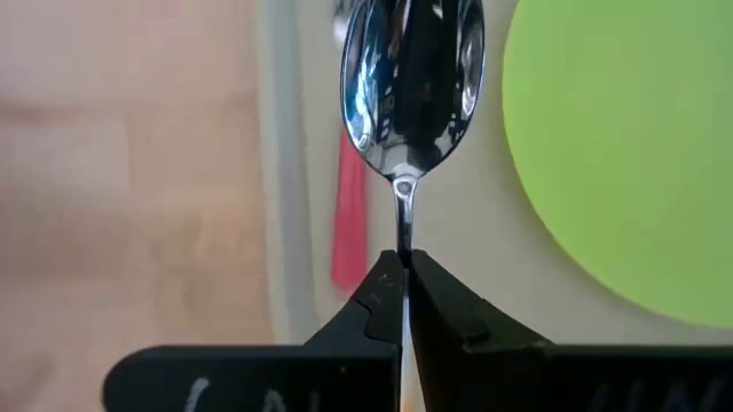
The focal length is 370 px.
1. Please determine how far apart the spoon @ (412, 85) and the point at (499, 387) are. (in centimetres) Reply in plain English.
The Euclidean distance from the spoon @ (412, 85) to the point at (499, 387) measures 7.1cm.
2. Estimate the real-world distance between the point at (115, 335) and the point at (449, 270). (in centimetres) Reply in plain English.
A string stretched from the point at (115, 335) to the point at (449, 270) would measure 19.8cm.
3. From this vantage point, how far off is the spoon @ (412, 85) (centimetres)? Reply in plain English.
Seen from the camera, the spoon @ (412, 85) lies at a depth of 9.2cm.
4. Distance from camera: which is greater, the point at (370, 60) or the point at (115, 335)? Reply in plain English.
Comparing how far the point at (370, 60) and the point at (115, 335) are from the camera, the farther is the point at (115, 335).
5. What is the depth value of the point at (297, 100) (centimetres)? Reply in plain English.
The distance between the lens and the point at (297, 100) is 21.1cm.
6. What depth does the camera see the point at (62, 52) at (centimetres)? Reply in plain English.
The point at (62, 52) lies at roughly 21.5cm from the camera.
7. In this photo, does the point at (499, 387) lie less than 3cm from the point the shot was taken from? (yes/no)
no
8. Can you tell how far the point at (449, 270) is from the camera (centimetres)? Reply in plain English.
Looking through the camera, the point at (449, 270) is about 21.5cm away.
